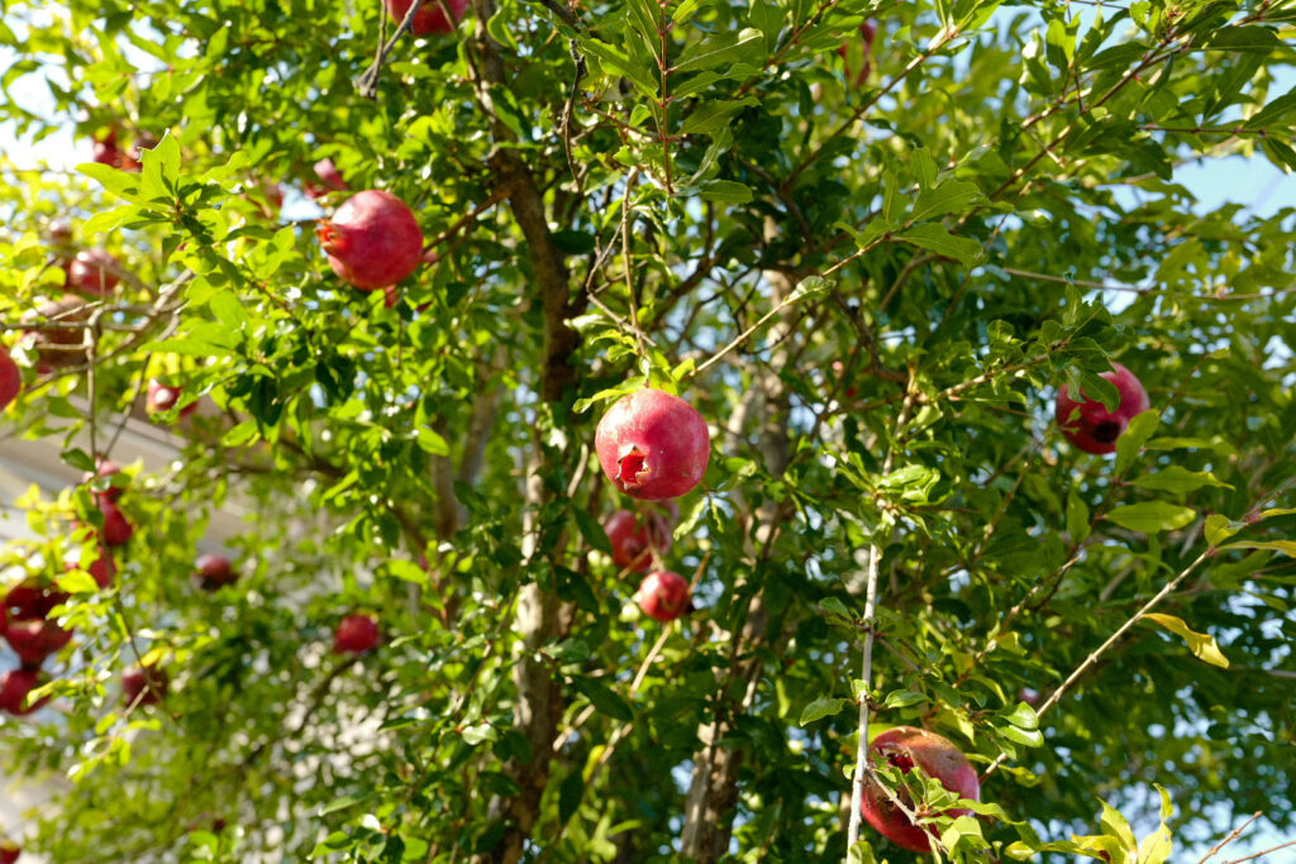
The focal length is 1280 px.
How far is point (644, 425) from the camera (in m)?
0.77
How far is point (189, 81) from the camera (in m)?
1.15
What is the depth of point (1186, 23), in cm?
87.1
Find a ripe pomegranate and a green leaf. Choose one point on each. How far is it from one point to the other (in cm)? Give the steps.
Ripe pomegranate: pixel (932, 764), depth: about 84.4 cm
Green leaf: pixel (1177, 480), depth: about 96.9 cm
Gap in the image plane: about 28.2 cm
Depth gap = 96.9 - 84.4 = 12.5 cm
Straight-line distance = sqrt(gap in the image plane^2 + depth gap^2) = sqrt(28.2^2 + 12.5^2) = 30.8 cm
